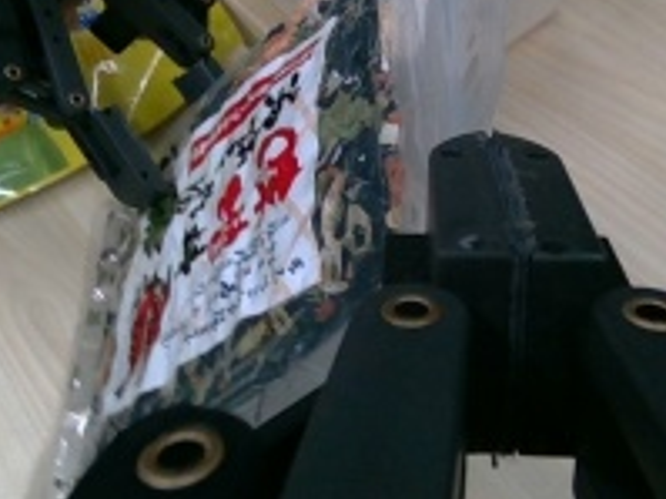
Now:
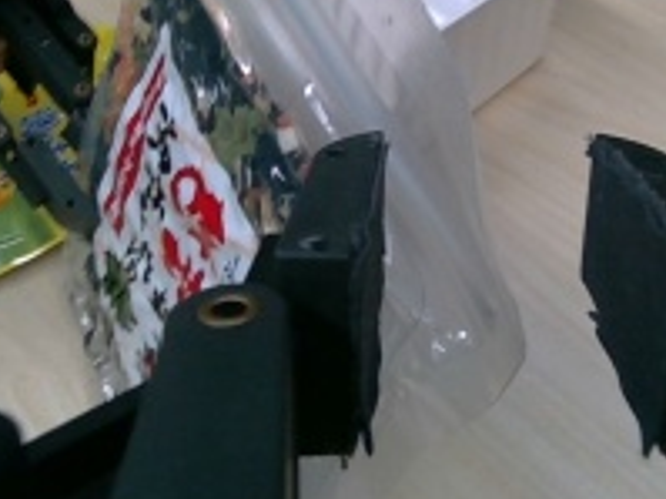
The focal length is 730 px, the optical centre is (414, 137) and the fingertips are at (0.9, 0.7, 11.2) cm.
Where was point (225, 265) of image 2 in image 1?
[271, 221]
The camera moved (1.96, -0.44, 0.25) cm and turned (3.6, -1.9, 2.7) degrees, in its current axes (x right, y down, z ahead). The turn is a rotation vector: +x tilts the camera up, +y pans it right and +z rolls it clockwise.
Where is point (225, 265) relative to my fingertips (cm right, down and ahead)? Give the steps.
Match in image 1: (271, 221)
Lens distortion: small
With the camera's turn undone = (271, 221) rotated by (-3.6, 1.9, -2.7) degrees = (300, 273)
Shift in x = 300 - 225 = 75 px
Pixels from centre = 300 - 414 = -114 px
Depth = (focal length * move right - pixels from centre * move ahead) / shift = (730 * 1.96 - (-114) * 0.25) / 75 = (1430.8 - (-28.5)) / 75 = 1459.3 / 75 = 19.5 cm
Right of the camera = (x - centre x) * depth / focal length = (225 - 414) * 19.5 / 730 = -5.0 cm
Down from the camera = (y - centre y) * depth / focal length = (265 - 137) * 19.5 / 730 = 3.4 cm
From the fingertips = (right, down, depth) - fingertips = (-5.0, 3.4, 19.5) - (0.9, 0.7, 11.2) = (-5.9, 2.7, 8.3) cm
Between the fingers? no
